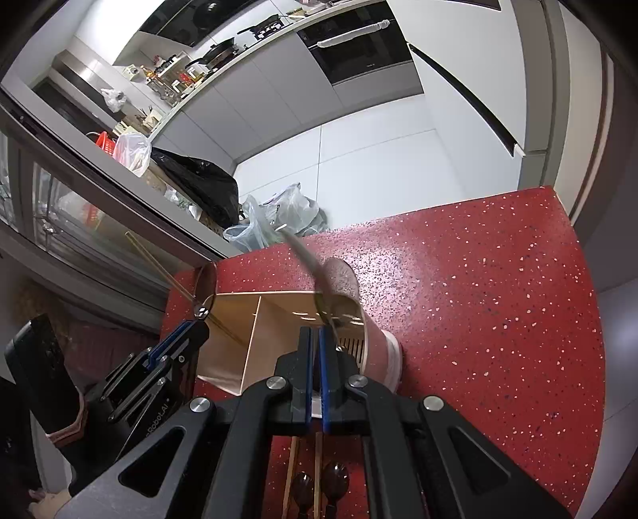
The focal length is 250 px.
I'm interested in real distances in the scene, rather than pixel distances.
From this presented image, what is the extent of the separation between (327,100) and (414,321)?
1.67 m

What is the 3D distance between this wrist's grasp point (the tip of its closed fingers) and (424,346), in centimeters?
15.3

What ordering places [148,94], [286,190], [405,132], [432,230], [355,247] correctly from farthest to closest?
1. [148,94]
2. [405,132]
3. [286,190]
4. [355,247]
5. [432,230]

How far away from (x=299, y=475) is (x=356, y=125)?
5.537 ft

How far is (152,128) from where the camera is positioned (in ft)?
4.90

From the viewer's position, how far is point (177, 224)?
16.26 inches

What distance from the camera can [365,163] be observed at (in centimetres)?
119.3

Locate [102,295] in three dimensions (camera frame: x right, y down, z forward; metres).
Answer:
(-0.893, 0.098, 0.761)

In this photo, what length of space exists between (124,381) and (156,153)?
0.73 metres

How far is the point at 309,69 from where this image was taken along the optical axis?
1.17 m

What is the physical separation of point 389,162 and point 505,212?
1.03m

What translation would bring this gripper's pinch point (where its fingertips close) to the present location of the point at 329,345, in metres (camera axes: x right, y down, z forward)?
(0.006, -0.006, -0.028)

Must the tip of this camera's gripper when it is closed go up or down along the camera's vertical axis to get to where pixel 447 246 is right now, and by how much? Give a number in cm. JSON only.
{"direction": "up", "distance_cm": 6.7}

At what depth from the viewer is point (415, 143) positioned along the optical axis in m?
1.07

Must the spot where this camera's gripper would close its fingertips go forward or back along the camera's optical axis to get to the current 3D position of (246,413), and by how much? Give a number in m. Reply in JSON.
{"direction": "back", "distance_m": 0.067}

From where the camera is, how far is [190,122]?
150.8 centimetres

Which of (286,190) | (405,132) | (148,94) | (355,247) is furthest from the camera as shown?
(148,94)

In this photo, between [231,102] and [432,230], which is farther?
[231,102]

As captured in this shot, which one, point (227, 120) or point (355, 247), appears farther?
point (227, 120)

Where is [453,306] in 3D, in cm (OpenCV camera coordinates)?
(14.8, 3.5, 22.5)

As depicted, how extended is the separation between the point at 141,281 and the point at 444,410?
0.83m

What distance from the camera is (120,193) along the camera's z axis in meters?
0.31

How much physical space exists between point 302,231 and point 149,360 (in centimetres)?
94.5

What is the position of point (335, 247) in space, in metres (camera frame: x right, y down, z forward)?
(0.031, -0.034, 0.333)

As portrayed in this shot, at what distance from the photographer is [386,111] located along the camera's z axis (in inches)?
51.19

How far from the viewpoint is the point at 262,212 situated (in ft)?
2.75

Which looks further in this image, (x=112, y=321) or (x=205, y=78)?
(x=205, y=78)
